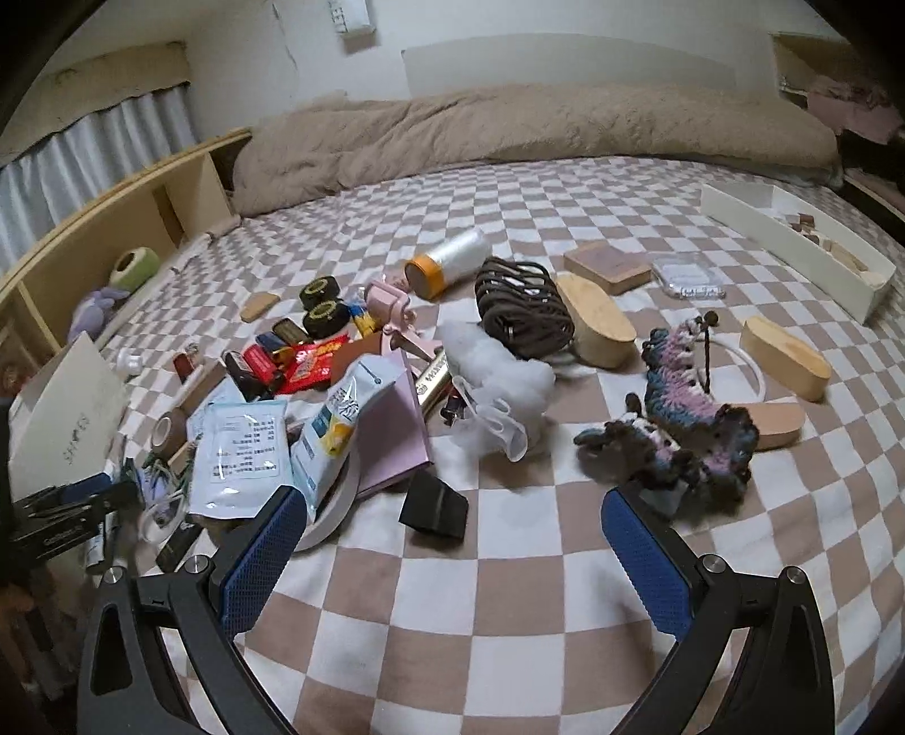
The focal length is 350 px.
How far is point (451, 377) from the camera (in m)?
0.228
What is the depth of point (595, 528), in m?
0.148
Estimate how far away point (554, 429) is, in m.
0.194
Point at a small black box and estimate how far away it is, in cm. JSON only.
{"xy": [432, 506], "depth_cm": 15.5}
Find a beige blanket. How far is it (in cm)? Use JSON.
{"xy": [508, 129], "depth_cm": 66.6}
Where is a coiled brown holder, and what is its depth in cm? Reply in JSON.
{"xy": [520, 305], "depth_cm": 20.0}
